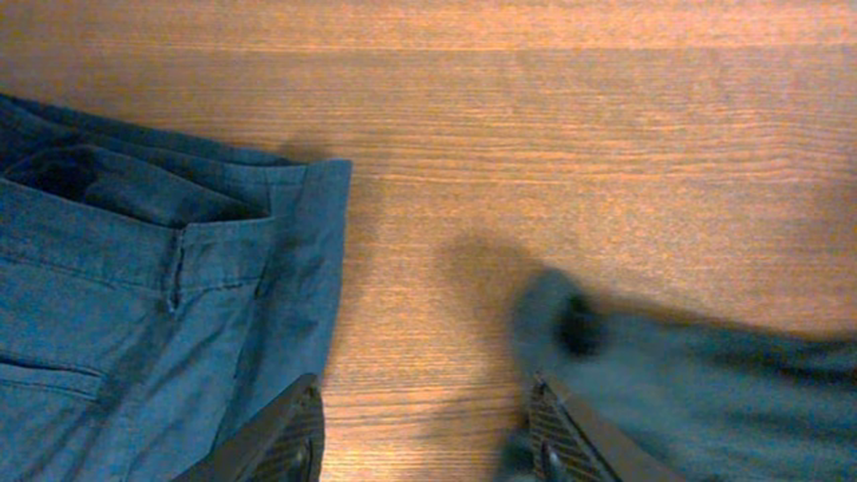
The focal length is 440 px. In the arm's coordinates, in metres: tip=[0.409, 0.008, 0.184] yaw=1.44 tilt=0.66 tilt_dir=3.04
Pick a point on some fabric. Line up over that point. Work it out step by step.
Fabric: pixel (174, 232)
Spot straight below the gripper: (434, 354)
Offset right in the image ≈ -0.156 m
Offset up in the image ≈ 0.070 m
Image right, in the arm's axes = (cos(yaw), sin(yaw)) = (cos(1.44), sin(1.44)) = (0.130, 0.991)
Image up, in the arm's axes = (-sin(yaw), cos(yaw)) = (-0.991, 0.130)
Move = offset right × image right + offset up × image up = -0.156 × (0.130, 0.991) + 0.070 × (-0.991, 0.130) = (-0.090, -0.145) m
Target = tip + move = (0.409, 0.008) + (-0.090, -0.145) = (0.319, -0.137) m
Distance to move = √((-0.090)² + (-0.145)²) = 0.171 m
Lined up before the move (within 0.02 m)? 0.171 ≥ 0.02, so no
